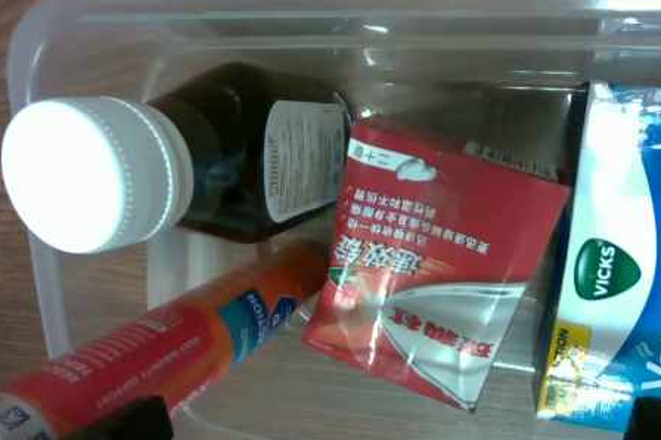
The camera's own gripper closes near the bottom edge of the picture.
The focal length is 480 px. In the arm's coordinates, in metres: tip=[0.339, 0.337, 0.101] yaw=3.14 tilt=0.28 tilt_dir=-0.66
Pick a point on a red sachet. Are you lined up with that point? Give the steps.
Red sachet: pixel (431, 279)
Going straight down, the gripper lands at: (436, 302)
Error right in the picture ≈ -0.002 m
Error up in the picture ≈ 0.008 m
Picture right, in the arm's axes = (cos(yaw), sin(yaw)) = (cos(3.14), sin(3.14)) = (-1.000, 0.002)
Picture up, in the arm's axes = (-sin(yaw), cos(yaw)) = (-0.002, -1.000)
Move = error right × picture right + error up × picture up = -0.002 × (-1.000, 0.002) + 0.008 × (-0.002, -1.000) = (0.002, -0.008) m
Goal = tip + move = (0.339, 0.337) + (0.002, -0.008) = (0.341, 0.329) m
Length of the move = √(0.002² + (-0.008)²) = 0.008 m
Lined up (within 0.02 m)? 0.008 < 0.02, so yes
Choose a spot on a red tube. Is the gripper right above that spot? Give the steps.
Red tube: pixel (145, 359)
Going straight down, the gripper lands at: (436, 302)
Error right in the picture ≈ -0.063 m
Error up in the picture ≈ 0.002 m
Picture right, in the arm's axes = (cos(yaw), sin(yaw)) = (cos(3.14), sin(3.14)) = (-1.000, 0.002)
Picture up, in the arm's axes = (-sin(yaw), cos(yaw)) = (-0.002, -1.000)
Move = error right × picture right + error up × picture up = -0.063 × (-1.000, 0.002) + 0.002 × (-0.002, -1.000) = (0.063, -0.002) m
Goal = tip + move = (0.339, 0.337) + (0.063, -0.002) = (0.402, 0.335) m
Length of the move = √(0.063² + (-0.002)²) = 0.063 m
Lined up (within 0.02 m)? 0.063 ≥ 0.02, so no
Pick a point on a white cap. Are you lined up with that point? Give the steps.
White cap: pixel (86, 176)
Going straight down, the gripper lands at: (436, 302)
Error right in the picture ≈ -0.055 m
Error up in the picture ≈ 0.048 m
Picture right, in the arm's axes = (cos(yaw), sin(yaw)) = (cos(3.14), sin(3.14)) = (-1.000, 0.002)
Picture up, in the arm's axes = (-sin(yaw), cos(yaw)) = (-0.002, -1.000)
Move = error right × picture right + error up × picture up = -0.055 × (-1.000, 0.002) + 0.048 × (-0.002, -1.000) = (0.055, -0.048) m
Goal = tip + move = (0.339, 0.337) + (0.055, -0.048) = (0.394, 0.289) m
Length of the move = √(0.055² + (-0.048)²) = 0.073 m
Lined up (within 0.02 m)? 0.073 ≥ 0.02, so no
